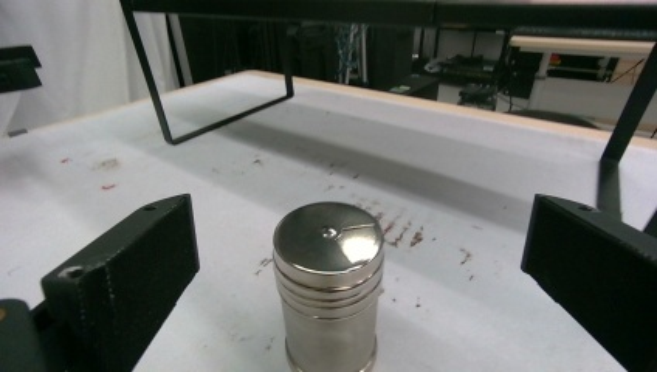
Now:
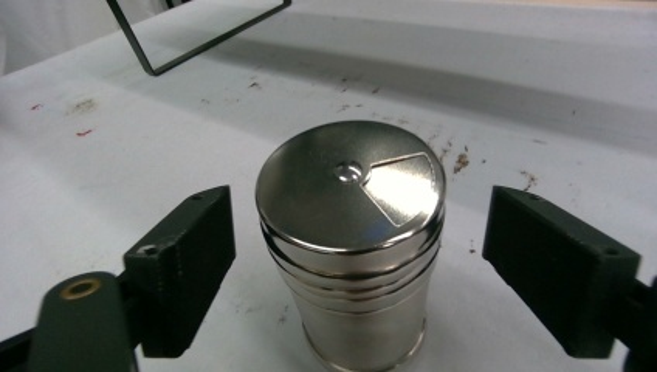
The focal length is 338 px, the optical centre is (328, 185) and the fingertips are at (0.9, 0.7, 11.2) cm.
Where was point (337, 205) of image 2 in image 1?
[320, 248]
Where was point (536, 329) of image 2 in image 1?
[459, 365]
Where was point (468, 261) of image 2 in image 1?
[414, 312]
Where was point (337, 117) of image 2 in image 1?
[323, 195]
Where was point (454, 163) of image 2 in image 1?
[411, 239]
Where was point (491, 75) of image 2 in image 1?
[447, 172]
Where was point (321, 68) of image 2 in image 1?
[314, 154]
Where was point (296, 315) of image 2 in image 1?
[281, 343]
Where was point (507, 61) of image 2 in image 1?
[460, 163]
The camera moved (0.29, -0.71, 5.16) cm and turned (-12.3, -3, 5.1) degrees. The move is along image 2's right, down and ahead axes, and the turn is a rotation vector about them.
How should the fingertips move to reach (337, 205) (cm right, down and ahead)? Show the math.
In image 1: (320, 248)
Lens distortion: small
Without the rotation = (320, 248) rotated by (12.3, 3, -5.1) degrees = (340, 174)
Disparity in y = 174 - 205 = -31 px
Pixels from centre = 174 - 185 = -11 px
Depth = (focal length · move down - pixels from centre · move ahead) / disparity = (338 · (-0.71) - (-11) · 5.16) / (-31) = (-239.98 - (-56.76)) / (-31) = -183.22 / (-31) = 5.9 cm
Right of the camera = (x - centre x) · depth / focal length = (337 - 328) · 5.9 / 338 = 0.2 cm
Down from the camera = (y - centre y) · depth / focal length = (205 - 185) · 5.9 / 338 = 0.3 cm
From the fingertips = (right, down, depth) - fingertips = (0.2, 0.3, 5.9) - (0.9, 0.7, 11.2) = (-0.7, -0.4, -5.3) cm
Would closing now pinch that exact spot? no
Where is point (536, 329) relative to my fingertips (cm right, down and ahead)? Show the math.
In image 1: (459, 365)
Lens distortion: small
Without the rotation = (459, 365) rotated by (12.3, 3, -5.1) degrees = (480, 271)
Disparity in y = 271 - 329 = -58 px
Pixels from centre = 271 - 185 = 86 px
Depth = (focal length · move down - pixels from centre · move ahead) / disparity = (338 · (-0.71) - 86 · 5.16) / (-58) = (-239.98 - 443.76) / (-58) = -683.74 / (-58) = 11.8 cm
Right of the camera ≈ 7.4 cm
Down from the camera ≈ 5.1 cm
From the fingertips = (right, down, depth) - fingertips = (7.4, 5.1, 11.8) - (0.9, 0.7, 11.2) = (6.5, 4.4, 0.6) cm
Would closing now pinch that exact spot? no
